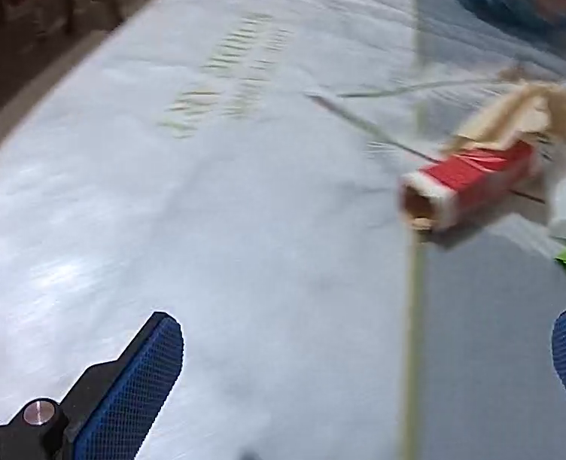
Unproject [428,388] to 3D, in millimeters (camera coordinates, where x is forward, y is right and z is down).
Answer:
(175, 57, 66)

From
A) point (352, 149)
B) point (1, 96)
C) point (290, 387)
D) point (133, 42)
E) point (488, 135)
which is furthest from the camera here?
point (1, 96)

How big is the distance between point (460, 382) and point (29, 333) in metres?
0.181

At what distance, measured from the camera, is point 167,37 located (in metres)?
0.334

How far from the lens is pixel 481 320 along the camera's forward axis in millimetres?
198

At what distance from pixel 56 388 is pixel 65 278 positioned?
51 millimetres

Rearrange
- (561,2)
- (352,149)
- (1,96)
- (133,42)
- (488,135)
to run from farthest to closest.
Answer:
(1,96)
(561,2)
(133,42)
(352,149)
(488,135)

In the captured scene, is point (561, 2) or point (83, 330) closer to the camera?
point (83, 330)

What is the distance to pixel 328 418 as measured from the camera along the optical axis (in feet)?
0.540

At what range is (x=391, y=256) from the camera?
0.219 metres

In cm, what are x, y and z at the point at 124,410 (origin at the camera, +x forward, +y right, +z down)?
(8.6, -3.3, 3.7)

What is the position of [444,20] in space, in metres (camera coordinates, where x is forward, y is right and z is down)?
(0.431, 0.165, -0.221)

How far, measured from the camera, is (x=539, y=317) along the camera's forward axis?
200 mm

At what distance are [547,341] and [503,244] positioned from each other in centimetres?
6.2

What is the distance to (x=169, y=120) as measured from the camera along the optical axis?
0.879ft

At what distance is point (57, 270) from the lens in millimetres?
192

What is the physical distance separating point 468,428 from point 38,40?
198.2cm

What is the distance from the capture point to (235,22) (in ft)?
1.185

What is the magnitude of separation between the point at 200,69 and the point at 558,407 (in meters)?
0.297

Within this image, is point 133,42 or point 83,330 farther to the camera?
point 133,42

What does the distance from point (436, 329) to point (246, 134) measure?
15.2 cm

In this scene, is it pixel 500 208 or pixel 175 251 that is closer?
pixel 175 251

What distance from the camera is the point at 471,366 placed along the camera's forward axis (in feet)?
0.596
